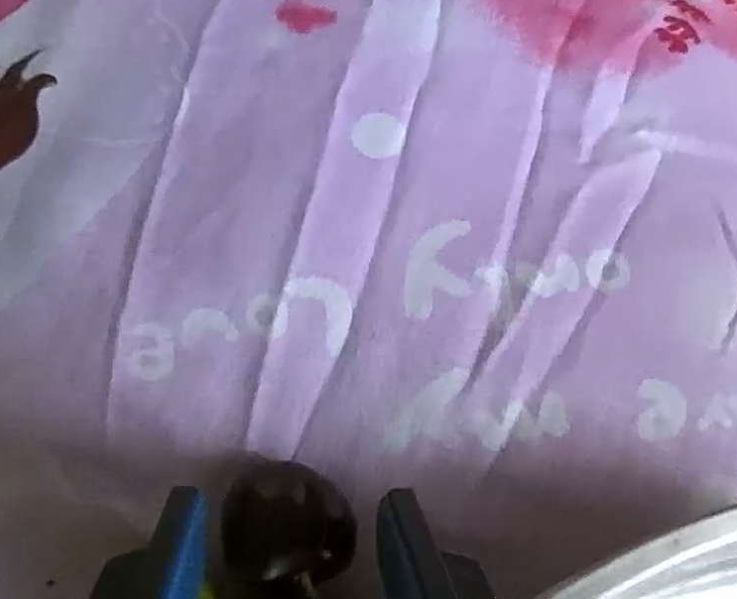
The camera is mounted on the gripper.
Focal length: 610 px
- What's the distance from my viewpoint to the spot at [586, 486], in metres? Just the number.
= 0.14
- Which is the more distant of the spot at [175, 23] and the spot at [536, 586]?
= spot at [175, 23]
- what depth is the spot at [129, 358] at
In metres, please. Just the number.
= 0.14
